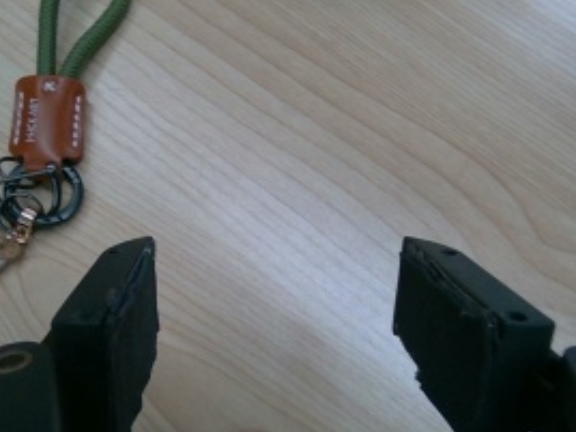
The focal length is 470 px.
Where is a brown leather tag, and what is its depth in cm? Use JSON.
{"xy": [50, 97], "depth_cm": 17.4}
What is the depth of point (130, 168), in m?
0.179
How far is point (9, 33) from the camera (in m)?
0.197
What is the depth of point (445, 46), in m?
0.191
